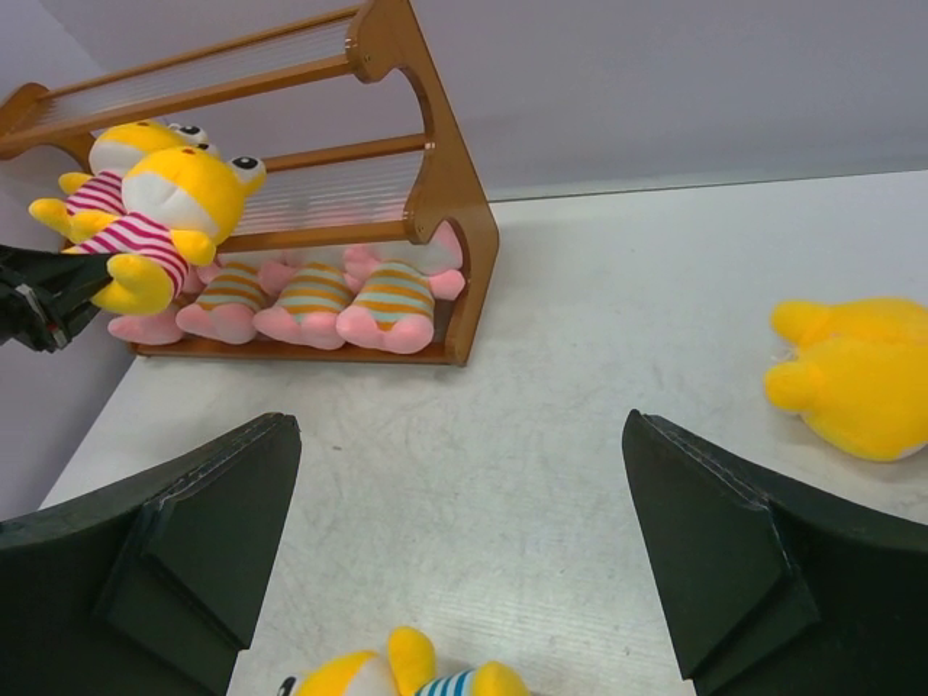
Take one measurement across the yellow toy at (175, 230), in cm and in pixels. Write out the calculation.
Actual size ≈ 10.8 cm
Endpoints: (124, 180), (209, 263)
Size in the image = √((209 − 124)² + (263 − 180)²) = 119 px
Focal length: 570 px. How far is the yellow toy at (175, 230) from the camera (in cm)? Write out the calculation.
Depth = focal length × actual size / size in the image = 570 × 10.8 / 119 = 51.7 cm
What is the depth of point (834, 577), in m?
0.067
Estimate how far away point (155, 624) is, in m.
0.082
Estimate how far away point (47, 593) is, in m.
0.061
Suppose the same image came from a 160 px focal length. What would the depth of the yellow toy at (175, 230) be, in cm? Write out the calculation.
Depth = focal length × actual size / size in the image = 160 × 10.8 / 119 = 14.5 cm
